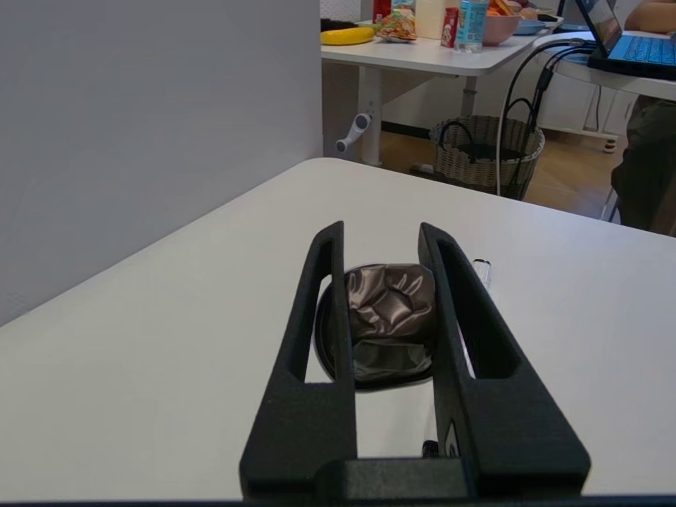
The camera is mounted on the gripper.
- Along the viewing direction, how far away is the worktop located at 634,339 in centimetres?
= 26
- Along the viewing direction, how far away is the spot at 367,39 in centimetres?
= 120
- Along the viewing direction, how far away is the spot at 451,50 in centimetres?
= 111
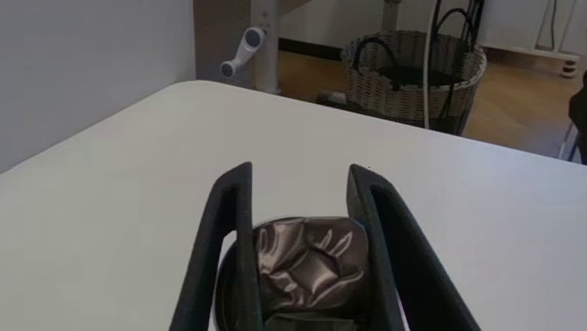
- Along the viewing direction, how far away is the spot at 559,82 in centimetres?
= 234
- Along the viewing direction, how far away is the spot at 333,135 in centimetres?
= 43
- Along the viewing direction, how far away is the spot at 141,114 in centimetres?
= 45
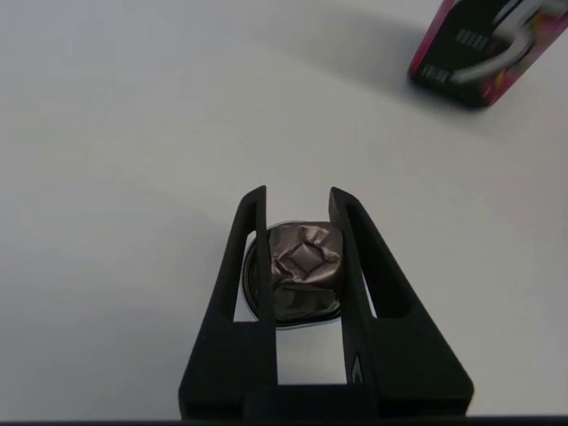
- Along the viewing direction, how far away is the coffee capsule located at 303,269 in centimetres?
= 10
- Along the viewing direction, how far away is the white table located at 66,177 in centimetres?
= 16
- Along the viewing direction, how far away is the spot at 134,271 in centimetres?
= 15
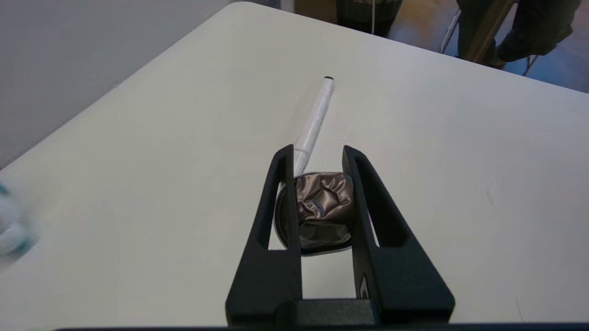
- Along the viewing direction, how far away is the white table located at 138,184 in centimetres?
= 28
- Along the viewing direction, how far away is the coffee capsule located at 325,202 in centimetres?
= 10
- Along the viewing direction, how far away is the white marker located at 315,119 in centimetres?
= 31
